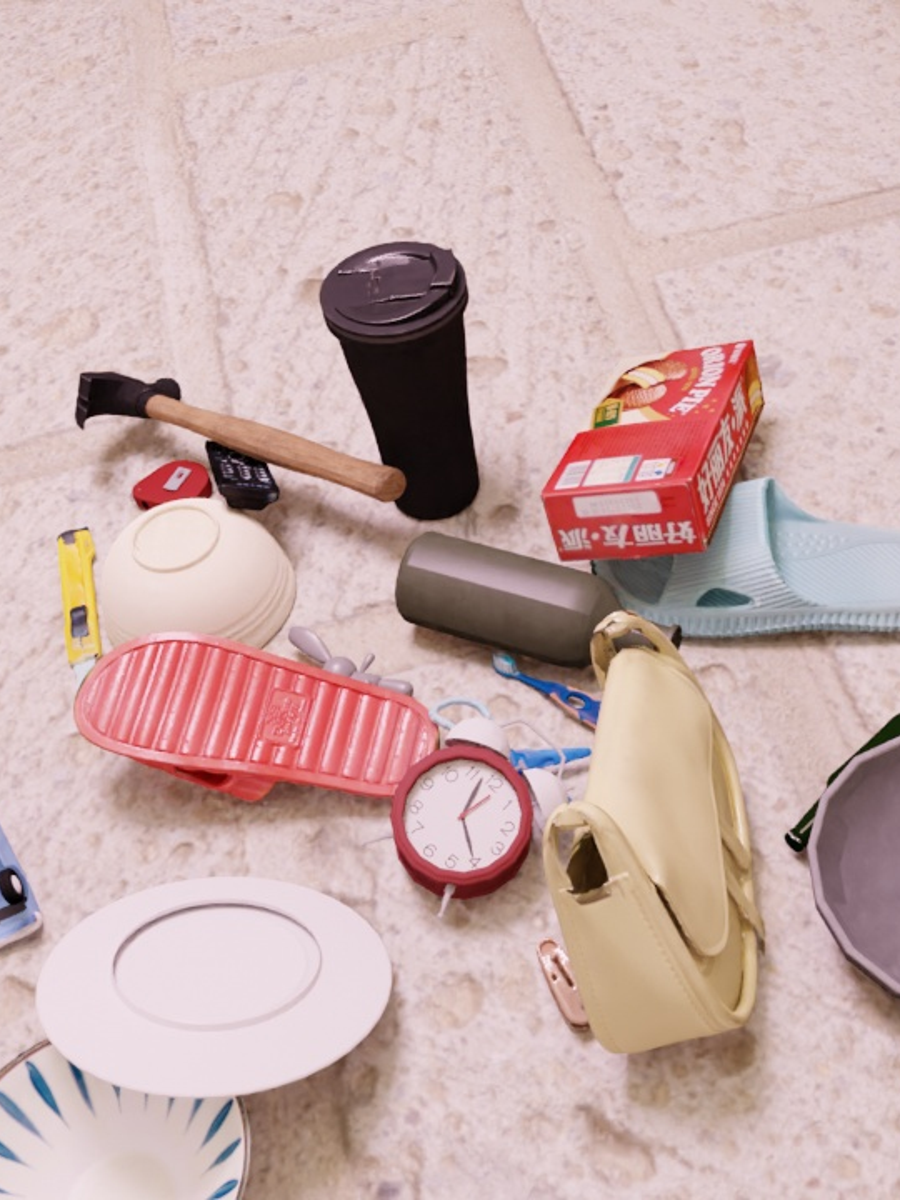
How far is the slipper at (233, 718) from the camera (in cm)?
106.2
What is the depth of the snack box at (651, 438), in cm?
114.5
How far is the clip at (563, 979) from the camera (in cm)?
93.5
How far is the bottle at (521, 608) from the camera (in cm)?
110.0
